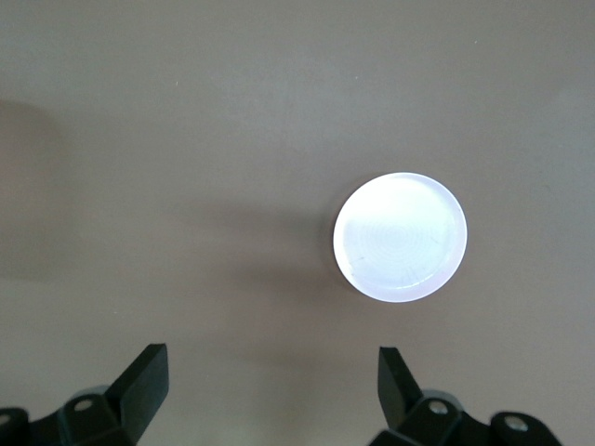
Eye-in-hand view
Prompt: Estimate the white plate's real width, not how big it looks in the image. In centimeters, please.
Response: 18.6

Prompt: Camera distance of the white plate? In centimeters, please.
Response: 51.4

